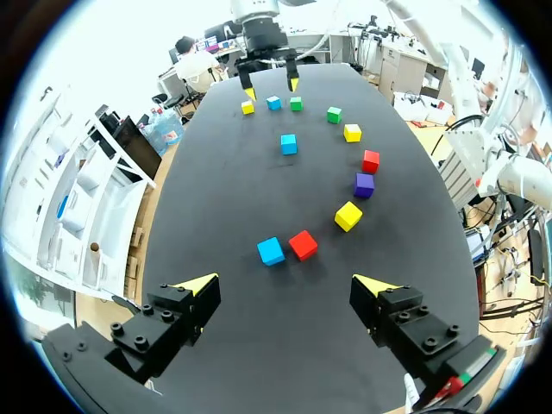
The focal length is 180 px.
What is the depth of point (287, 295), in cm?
24.7
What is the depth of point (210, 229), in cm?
31.6
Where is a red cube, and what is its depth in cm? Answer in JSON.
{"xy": [304, 245], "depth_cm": 25.1}
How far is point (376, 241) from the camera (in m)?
0.264
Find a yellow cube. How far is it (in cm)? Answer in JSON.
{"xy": [348, 216], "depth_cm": 26.1}
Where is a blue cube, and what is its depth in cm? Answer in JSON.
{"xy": [271, 252], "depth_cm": 25.3}
